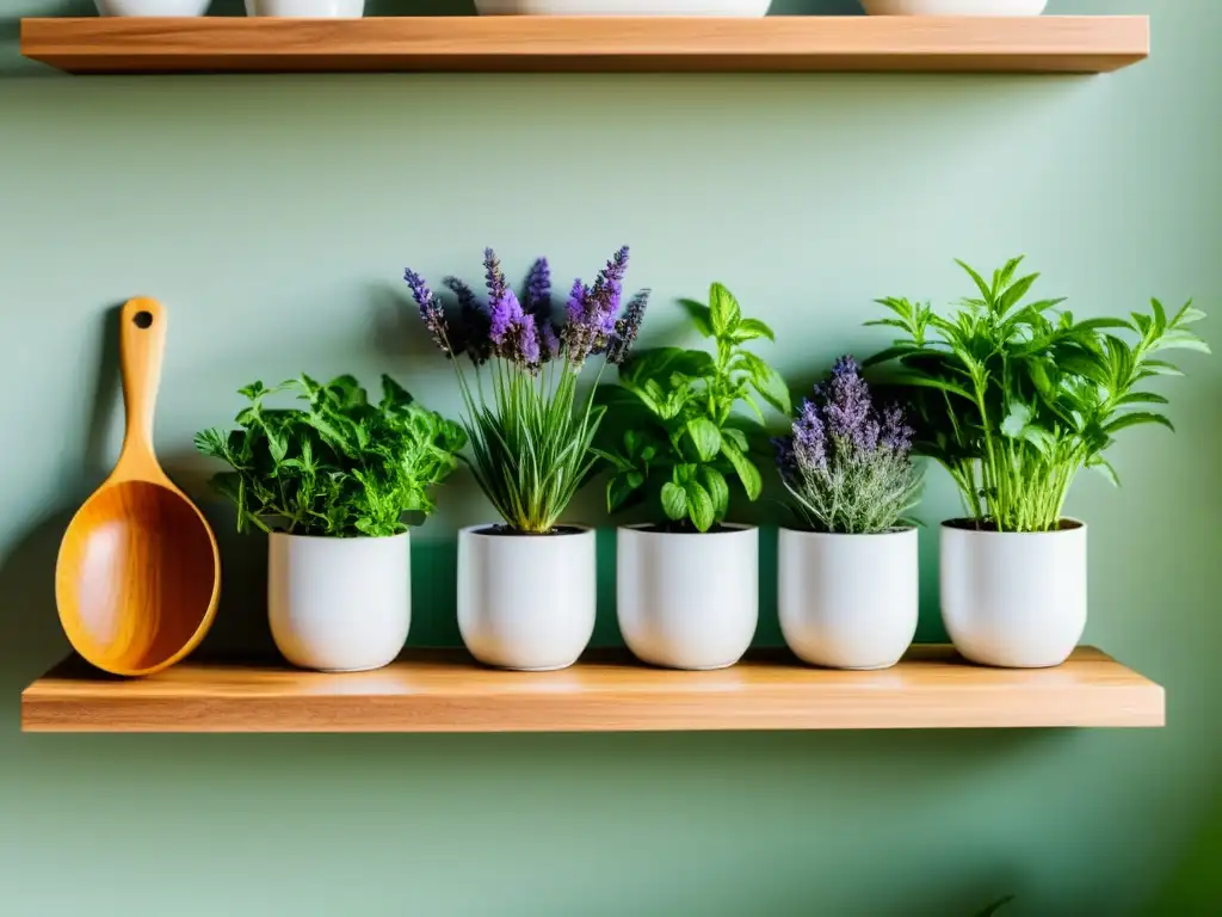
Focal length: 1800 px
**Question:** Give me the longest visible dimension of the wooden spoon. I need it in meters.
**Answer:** about 0.27 m

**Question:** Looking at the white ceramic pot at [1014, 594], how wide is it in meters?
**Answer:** about 0.10 m

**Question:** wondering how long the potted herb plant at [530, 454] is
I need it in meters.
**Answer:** about 0.28 m

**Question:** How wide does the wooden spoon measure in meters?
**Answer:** about 0.11 m

